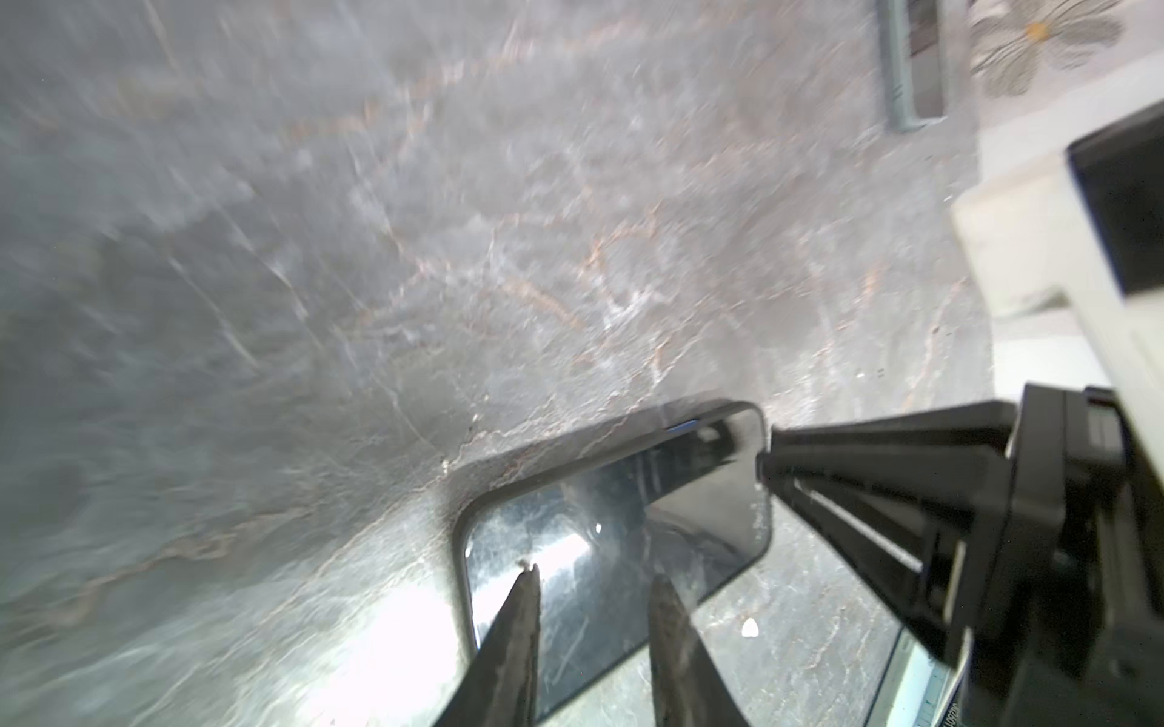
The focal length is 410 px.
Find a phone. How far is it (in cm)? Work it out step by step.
Position in the image: (661, 506)
Endpoints: (469, 640), (763, 420)
Apparent size = sqrt((763 - 469)^2 + (640 - 420)^2) = 367 px
Actual size ≈ 15.6 cm
Distance = focal length * actual size / apparent size = 410 * 15.6 / 367 = 17.4 cm
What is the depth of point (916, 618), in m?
0.132
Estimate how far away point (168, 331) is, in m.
0.092
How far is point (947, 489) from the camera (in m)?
0.117
